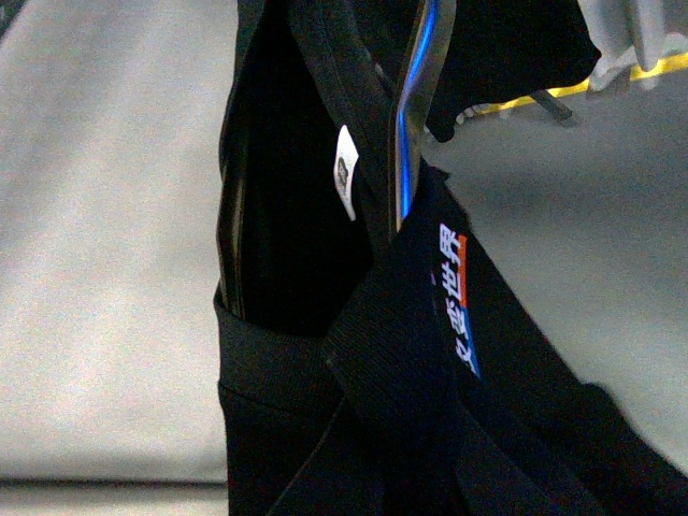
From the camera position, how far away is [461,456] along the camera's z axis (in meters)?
0.06

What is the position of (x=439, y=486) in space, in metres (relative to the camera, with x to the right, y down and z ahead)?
(0.014, 0.033, 0.063)

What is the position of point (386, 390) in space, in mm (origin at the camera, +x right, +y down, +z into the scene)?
(7, 20, 69)

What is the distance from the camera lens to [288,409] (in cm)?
10.8

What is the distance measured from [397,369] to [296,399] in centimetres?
4.6

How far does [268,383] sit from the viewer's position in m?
0.11

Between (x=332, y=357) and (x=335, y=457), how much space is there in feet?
0.05

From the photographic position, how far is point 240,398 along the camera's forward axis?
116mm

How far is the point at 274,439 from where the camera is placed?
11.0cm

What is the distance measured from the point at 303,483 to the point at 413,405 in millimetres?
21

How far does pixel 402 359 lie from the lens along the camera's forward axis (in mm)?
69

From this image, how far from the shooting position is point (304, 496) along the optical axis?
5.7cm

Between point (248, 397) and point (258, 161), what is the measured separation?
8.8cm

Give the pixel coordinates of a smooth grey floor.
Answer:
[109,270]

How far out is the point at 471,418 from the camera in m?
0.07
